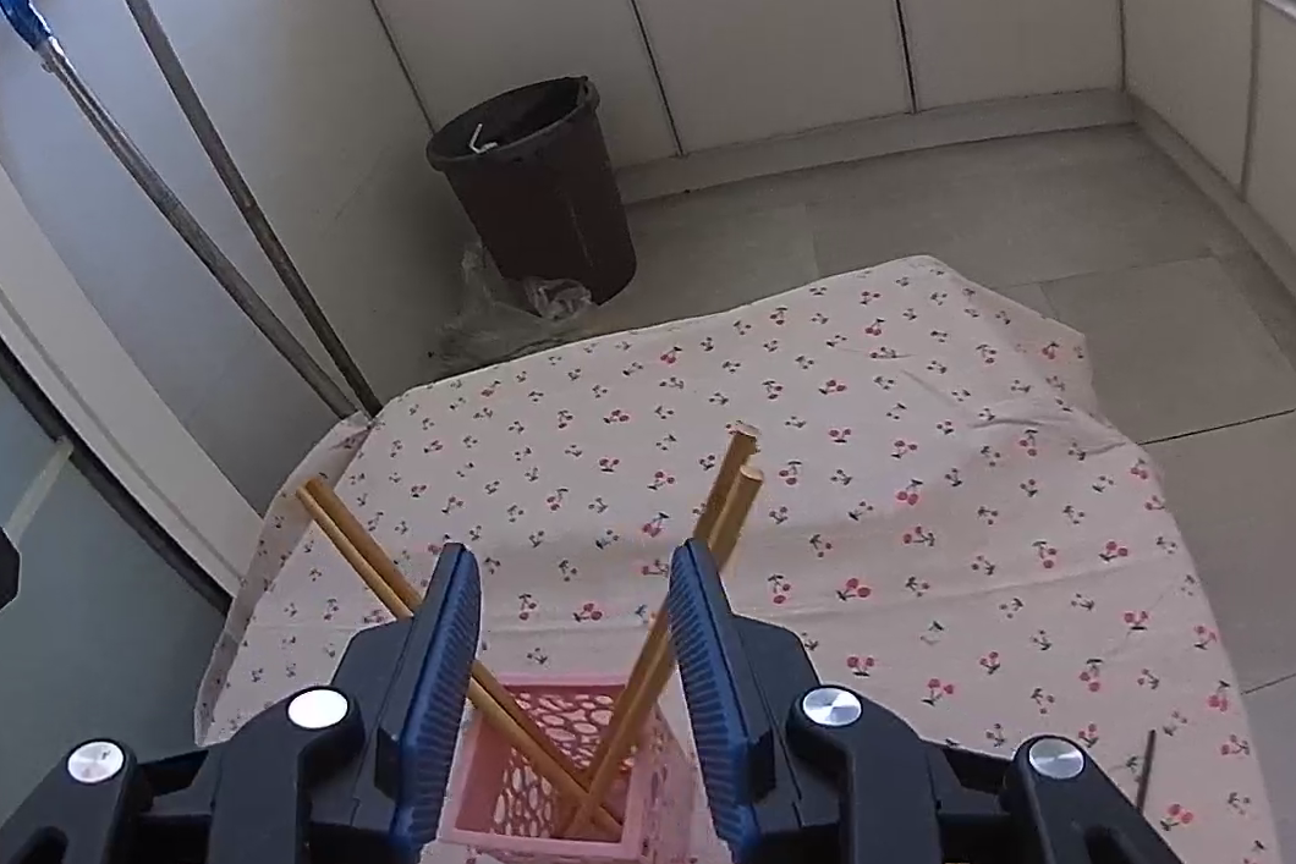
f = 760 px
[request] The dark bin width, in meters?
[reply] 0.212
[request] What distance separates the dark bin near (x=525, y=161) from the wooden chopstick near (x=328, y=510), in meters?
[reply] 0.748
